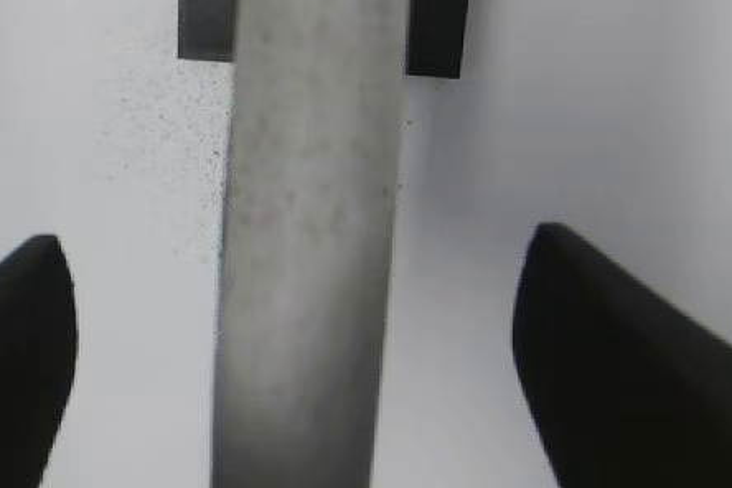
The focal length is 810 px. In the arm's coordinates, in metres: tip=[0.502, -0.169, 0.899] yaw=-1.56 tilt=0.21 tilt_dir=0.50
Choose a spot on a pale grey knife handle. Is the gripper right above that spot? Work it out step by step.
Pale grey knife handle: at (304, 259)
Where the gripper would land: (299, 297)
Offset right in the picture ≈ 0.003 m
Offset up in the picture ≈ 0.017 m
Picture right, in the arm's axes = (cos(yaw), sin(yaw)) = (cos(-1.56), sin(-1.56)) = (0.011, -1.000)
Picture up, in the arm's axes = (-sin(yaw), cos(yaw)) = (1.000, 0.011)
Move = offset right × picture right + offset up × picture up = 0.003 × (0.011, -1.000) + 0.017 × (1.000, 0.011) = (0.017, -0.003) m
Goal = tip + move = (0.502, -0.169) + (0.017, -0.003) = (0.519, -0.172) m
Length of the move = √(0.017² + (-0.003)²) = 0.017 m
Lined up (within 0.02 m)? 0.017 < 0.02, so yes
